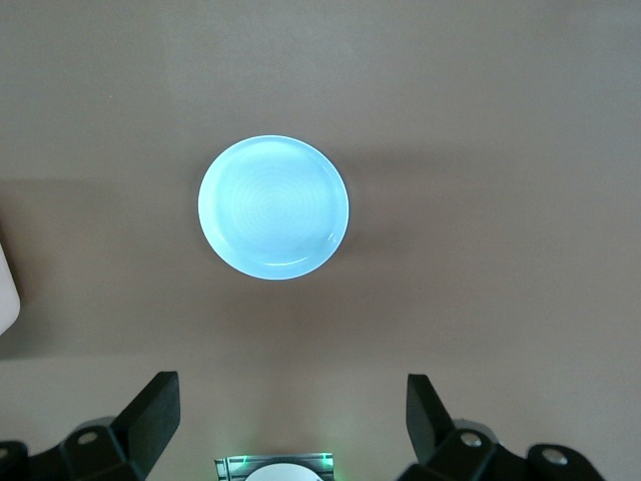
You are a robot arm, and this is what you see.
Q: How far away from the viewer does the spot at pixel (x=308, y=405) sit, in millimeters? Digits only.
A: 608
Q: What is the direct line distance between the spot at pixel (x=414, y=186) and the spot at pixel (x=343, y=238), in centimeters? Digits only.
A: 11.2
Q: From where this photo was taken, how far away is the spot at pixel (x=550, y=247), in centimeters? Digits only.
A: 52.4
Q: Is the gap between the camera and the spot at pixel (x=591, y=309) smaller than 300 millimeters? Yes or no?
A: No.
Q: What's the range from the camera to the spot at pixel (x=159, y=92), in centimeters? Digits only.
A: 44.1
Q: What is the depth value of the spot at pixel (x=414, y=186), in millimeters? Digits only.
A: 489
